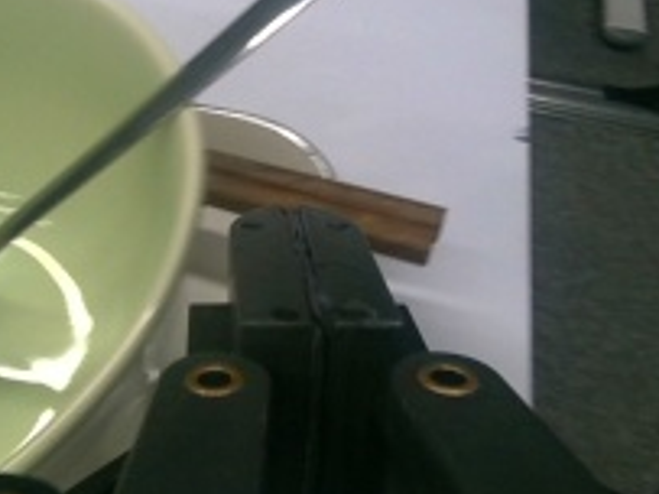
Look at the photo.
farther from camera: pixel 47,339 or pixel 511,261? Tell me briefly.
Between pixel 47,339 and pixel 511,261, the one lying at greater depth is pixel 511,261.
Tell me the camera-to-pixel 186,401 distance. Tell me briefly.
Relative to the camera, pixel 186,401 sits at a depth of 6.6 cm.
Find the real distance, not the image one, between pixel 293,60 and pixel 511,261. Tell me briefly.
Straight-line distance, pixel 293,60 to pixel 511,261: 9.2 cm.
